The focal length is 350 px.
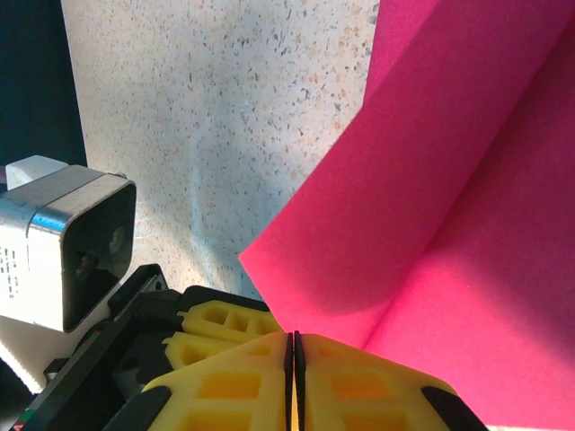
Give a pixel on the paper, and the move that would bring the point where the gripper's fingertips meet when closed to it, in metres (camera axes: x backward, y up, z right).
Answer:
(449, 180), offset (0.000, 0.045, 0.041)

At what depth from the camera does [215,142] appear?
0.675 ft

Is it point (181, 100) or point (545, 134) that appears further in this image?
point (181, 100)

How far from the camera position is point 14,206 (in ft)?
0.316

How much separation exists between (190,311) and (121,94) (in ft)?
0.884

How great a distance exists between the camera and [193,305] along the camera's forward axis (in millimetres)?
152

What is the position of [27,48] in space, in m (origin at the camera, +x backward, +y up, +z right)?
(-0.501, 0.247, -0.376)

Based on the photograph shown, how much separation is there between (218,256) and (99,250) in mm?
117

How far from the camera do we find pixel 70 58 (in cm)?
48.6

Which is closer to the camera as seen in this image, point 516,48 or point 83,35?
point 516,48

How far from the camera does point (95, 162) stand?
1.613 feet

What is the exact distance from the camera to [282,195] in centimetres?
16.4

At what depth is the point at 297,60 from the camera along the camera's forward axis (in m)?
0.139

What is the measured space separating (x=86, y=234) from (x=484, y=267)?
118 millimetres

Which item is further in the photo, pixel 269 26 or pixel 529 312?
pixel 269 26

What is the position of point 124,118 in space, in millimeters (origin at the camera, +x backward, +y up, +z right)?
(-340, 98, -160)

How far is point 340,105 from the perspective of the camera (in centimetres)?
12.7

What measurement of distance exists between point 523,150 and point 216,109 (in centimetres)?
15.6
